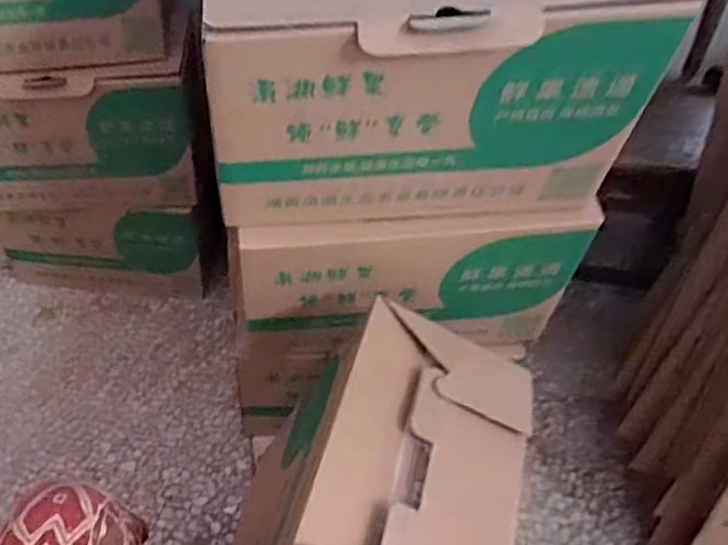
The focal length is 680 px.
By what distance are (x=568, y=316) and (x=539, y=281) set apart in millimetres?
468

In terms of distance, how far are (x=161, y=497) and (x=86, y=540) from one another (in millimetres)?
561

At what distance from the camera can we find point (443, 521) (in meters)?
0.59

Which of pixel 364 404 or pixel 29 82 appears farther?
pixel 29 82

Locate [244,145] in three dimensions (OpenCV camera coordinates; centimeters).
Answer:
(-11.3, -11.6, 62.9)

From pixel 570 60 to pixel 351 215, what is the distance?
234mm

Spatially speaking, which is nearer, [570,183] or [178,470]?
[570,183]

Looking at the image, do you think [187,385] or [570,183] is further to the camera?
[187,385]

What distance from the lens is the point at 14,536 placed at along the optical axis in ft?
1.44

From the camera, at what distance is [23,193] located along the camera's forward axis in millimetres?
1054

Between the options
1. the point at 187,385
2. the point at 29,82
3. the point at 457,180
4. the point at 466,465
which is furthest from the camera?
the point at 187,385

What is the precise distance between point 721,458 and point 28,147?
3.377ft

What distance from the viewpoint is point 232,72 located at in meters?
0.57

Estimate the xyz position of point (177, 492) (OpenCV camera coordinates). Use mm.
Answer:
(-288, 340, 987)

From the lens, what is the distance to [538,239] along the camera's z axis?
79.9cm

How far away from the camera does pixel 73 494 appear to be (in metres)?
0.47

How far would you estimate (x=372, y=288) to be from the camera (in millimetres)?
810

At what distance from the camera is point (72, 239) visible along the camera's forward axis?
1145 mm

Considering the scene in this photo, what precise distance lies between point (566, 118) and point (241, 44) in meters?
0.30

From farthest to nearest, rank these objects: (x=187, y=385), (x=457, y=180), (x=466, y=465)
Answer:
(x=187, y=385) > (x=457, y=180) > (x=466, y=465)

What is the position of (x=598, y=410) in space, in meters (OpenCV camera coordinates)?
(0.358, 0.226, 1.158)

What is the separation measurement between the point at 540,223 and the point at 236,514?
1.914ft

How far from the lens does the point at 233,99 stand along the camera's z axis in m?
0.59
